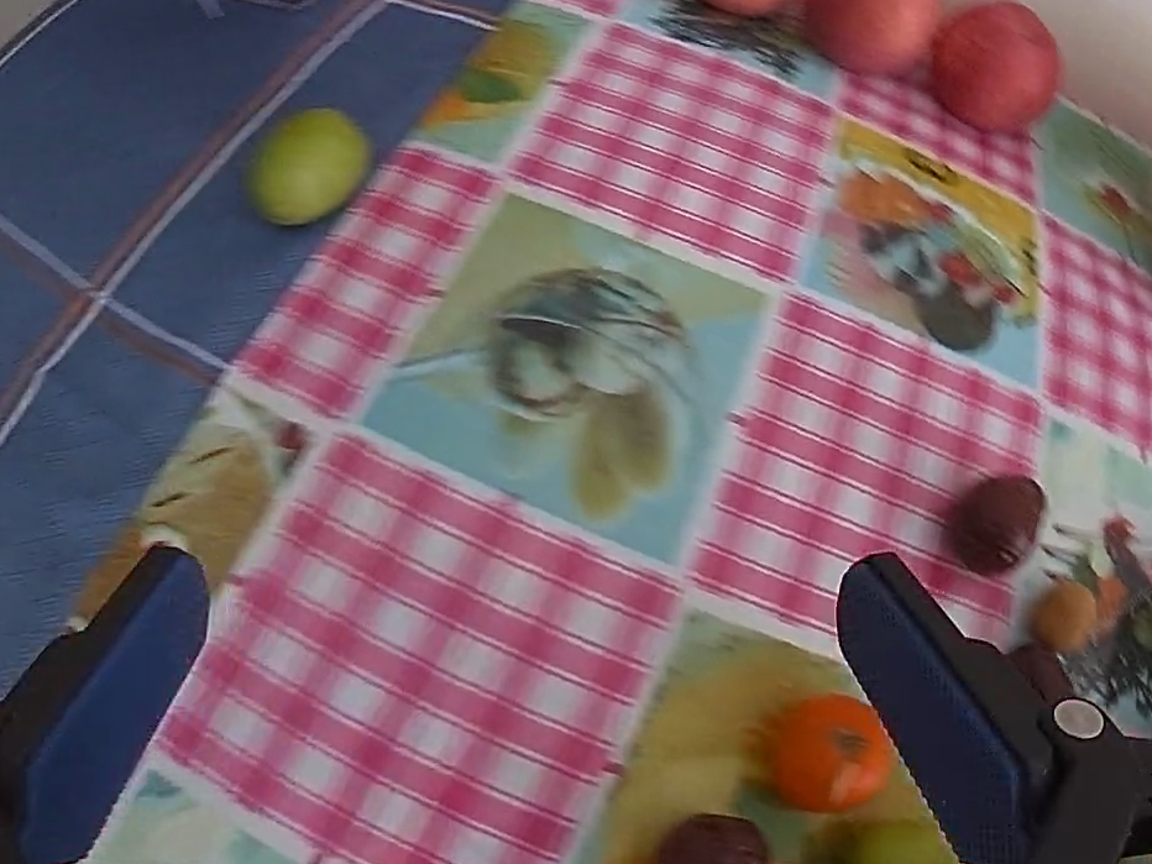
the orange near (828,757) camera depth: 17.0 cm
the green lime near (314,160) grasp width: 5.1 cm
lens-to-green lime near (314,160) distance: 27.5 cm
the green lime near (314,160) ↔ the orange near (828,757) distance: 26.3 cm
